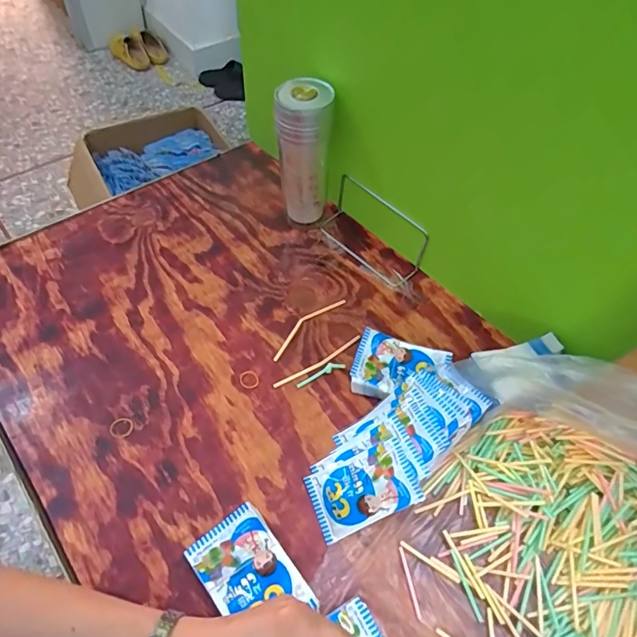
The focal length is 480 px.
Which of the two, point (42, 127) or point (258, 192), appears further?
point (42, 127)

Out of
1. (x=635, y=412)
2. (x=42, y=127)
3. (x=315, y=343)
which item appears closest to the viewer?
(x=635, y=412)

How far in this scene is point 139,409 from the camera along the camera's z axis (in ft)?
1.731

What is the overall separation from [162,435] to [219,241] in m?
0.276

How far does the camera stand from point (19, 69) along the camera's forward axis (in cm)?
182.7

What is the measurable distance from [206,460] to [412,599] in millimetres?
238

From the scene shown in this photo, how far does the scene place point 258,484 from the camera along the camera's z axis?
1.606 feet

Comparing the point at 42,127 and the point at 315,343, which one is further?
the point at 42,127

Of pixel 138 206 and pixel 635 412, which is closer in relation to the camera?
pixel 635 412

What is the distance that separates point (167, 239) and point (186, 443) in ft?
0.956

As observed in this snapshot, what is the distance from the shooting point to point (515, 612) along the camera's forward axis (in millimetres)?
439

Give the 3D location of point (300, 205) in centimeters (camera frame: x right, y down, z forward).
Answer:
(-2.4, -15.2, 65.1)

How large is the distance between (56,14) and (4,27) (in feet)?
0.884

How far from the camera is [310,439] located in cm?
52.4

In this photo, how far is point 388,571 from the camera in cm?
45.2

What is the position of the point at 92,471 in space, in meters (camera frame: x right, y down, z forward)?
(-0.229, 0.155, 0.489)

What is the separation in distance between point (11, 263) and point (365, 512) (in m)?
0.539

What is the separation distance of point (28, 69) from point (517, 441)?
83.11 inches

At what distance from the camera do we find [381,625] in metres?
0.429

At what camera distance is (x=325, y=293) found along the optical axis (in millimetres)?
627

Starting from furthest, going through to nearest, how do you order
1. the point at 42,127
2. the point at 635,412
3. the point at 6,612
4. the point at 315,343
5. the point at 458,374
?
the point at 42,127 > the point at 315,343 > the point at 458,374 > the point at 635,412 > the point at 6,612

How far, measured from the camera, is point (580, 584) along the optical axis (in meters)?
0.453

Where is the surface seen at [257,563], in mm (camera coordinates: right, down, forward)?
(-55, 218, 429)
